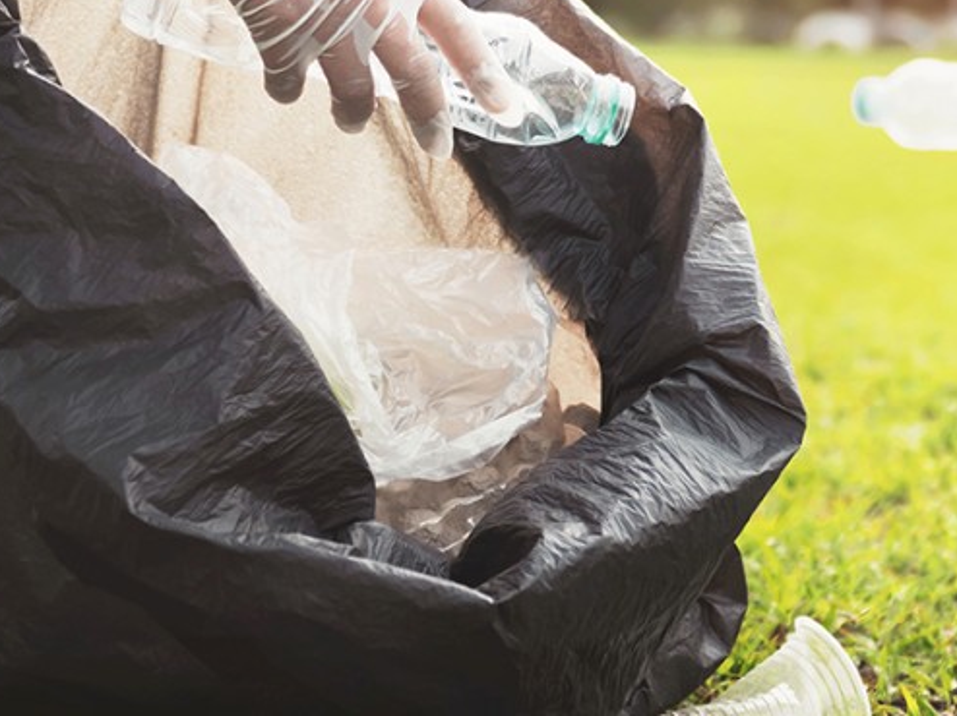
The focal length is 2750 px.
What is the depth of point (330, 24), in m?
1.395
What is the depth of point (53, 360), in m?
1.321
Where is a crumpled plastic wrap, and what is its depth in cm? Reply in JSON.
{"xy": [392, 326], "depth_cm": 154.6}
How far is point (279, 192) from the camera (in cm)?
159.5
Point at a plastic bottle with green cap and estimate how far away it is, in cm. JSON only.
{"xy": [549, 88], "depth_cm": 149.2}
